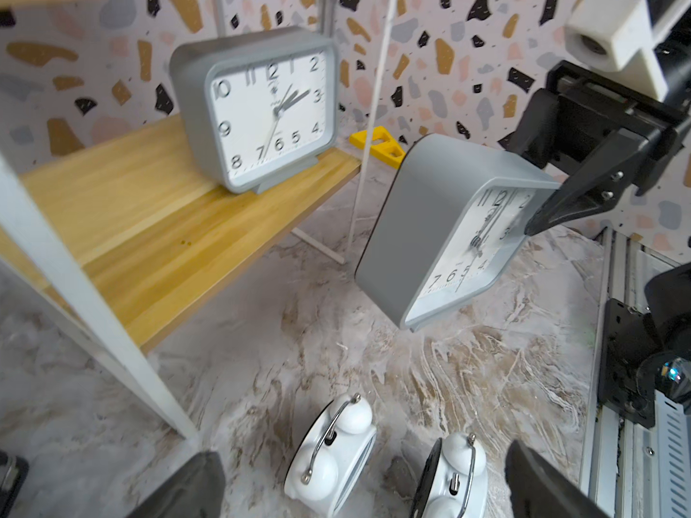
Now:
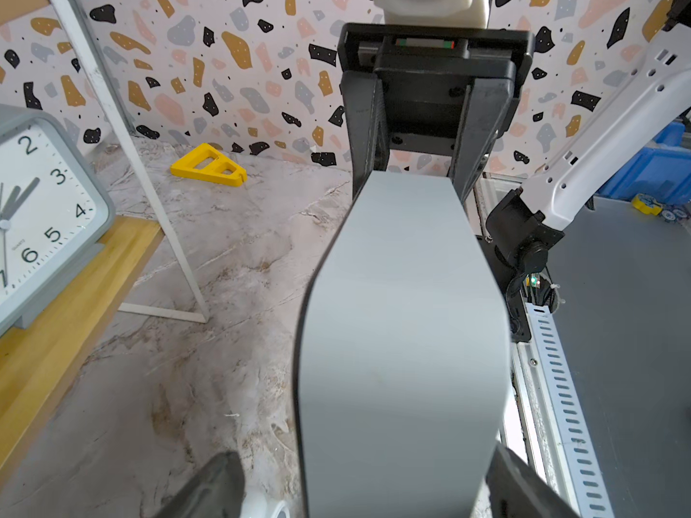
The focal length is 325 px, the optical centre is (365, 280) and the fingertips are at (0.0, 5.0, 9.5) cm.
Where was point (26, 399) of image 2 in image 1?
[246, 242]
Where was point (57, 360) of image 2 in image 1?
[271, 224]
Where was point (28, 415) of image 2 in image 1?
[244, 254]
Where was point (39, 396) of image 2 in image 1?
[253, 245]
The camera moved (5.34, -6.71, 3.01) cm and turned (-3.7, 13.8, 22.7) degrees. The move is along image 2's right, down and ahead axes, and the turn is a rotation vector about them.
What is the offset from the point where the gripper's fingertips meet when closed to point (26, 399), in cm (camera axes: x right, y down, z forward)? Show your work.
In image 1: (246, 242)
Lens distortion: small, but non-square pixels can throw off triangulation
Depth by eye ≈ 21.0 cm
Right of the camera ≈ -22.0 cm
Down from the camera ≈ 7.1 cm
From the fingertips = (right, down, depth) - fingertips = (-22.0, 7.1, 21.0) - (0.0, 5.0, 9.5) = (-22.0, 2.1, 11.5) cm
Would the fingertips close on that exact spot? no
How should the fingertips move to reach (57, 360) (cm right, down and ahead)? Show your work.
In image 1: (271, 224)
Lens distortion: small, but non-square pixels can throw off triangulation
Depth by eye ≈ 22.7 cm
Right of the camera ≈ -21.6 cm
Down from the camera ≈ 5.1 cm
From the fingertips = (right, down, depth) - fingertips = (-21.6, 5.1, 22.7) - (0.0, 5.0, 9.5) = (-21.6, 0.1, 13.2) cm
Would the fingertips close on that exact spot? no
